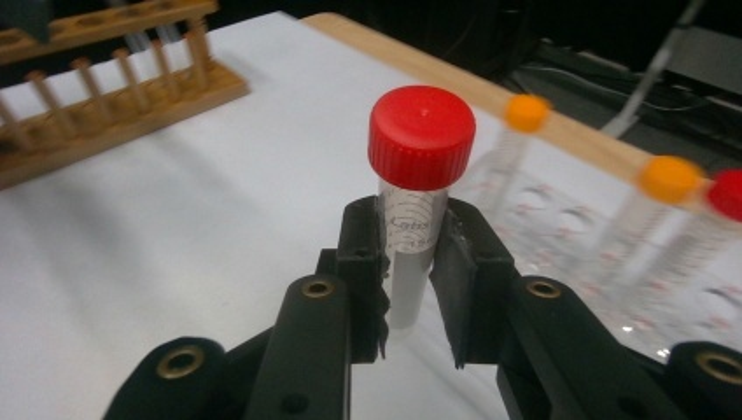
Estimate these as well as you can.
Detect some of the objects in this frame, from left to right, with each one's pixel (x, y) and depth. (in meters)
1. wooden test tube rack: [55, 139]; 0.320 m
2. orange-capped tube: [485, 184]; 0.222 m
3. orange-capped tube: [665, 182]; 0.157 m

